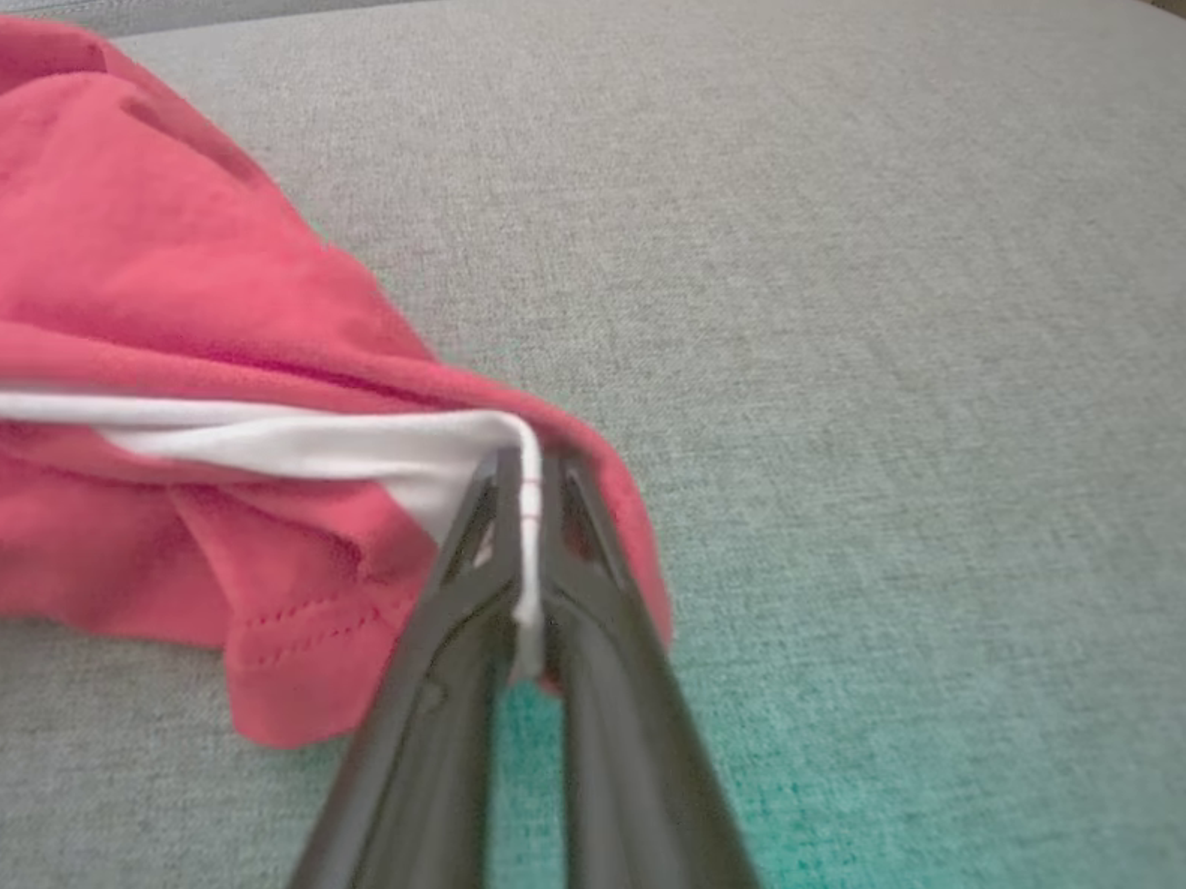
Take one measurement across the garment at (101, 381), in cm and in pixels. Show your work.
True span ≈ 10.4 cm
Edge pixels: (41, 614), (176, 96)
Apparent span = sqrt((176 - 41)^2 + (614 - 96)^2) = 535 px
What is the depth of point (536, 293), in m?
0.175
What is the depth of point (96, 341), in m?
0.123
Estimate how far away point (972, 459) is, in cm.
14.4
